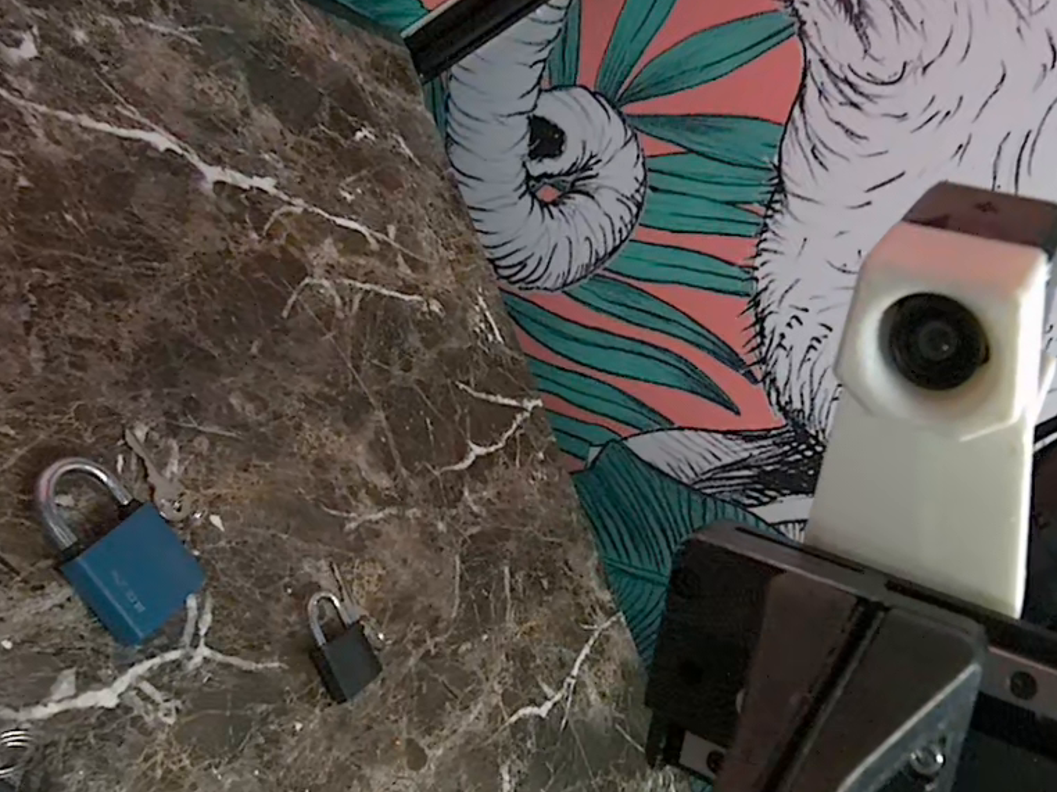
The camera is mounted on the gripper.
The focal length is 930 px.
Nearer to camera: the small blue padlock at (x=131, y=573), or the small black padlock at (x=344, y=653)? small blue padlock
